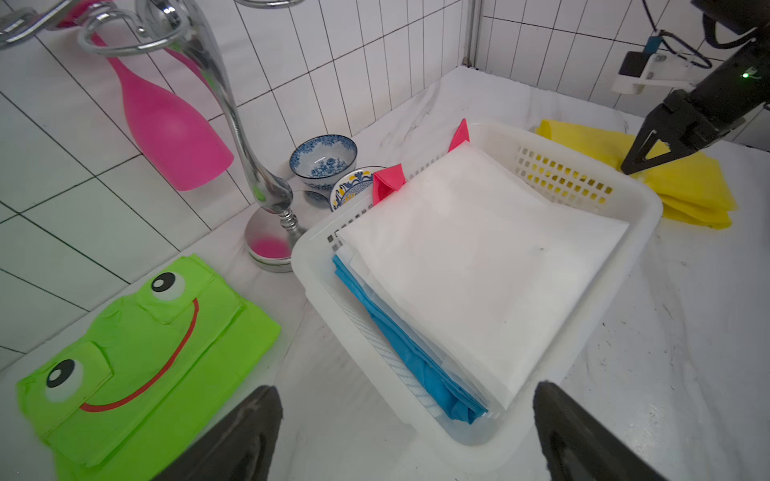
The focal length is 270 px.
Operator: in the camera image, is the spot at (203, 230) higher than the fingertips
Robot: yes
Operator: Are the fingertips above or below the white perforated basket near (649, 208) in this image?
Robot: below
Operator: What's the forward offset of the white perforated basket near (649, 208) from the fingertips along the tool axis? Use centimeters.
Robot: 21.2 centimeters
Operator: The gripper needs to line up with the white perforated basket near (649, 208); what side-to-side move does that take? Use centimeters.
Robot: right 27.6 centimeters
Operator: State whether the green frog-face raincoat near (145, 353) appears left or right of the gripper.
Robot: left
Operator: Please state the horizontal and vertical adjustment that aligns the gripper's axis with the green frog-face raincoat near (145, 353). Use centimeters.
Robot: left 29.5 centimeters, then down 16.7 centimeters
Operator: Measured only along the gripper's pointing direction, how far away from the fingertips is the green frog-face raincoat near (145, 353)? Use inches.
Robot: 6.5 inches
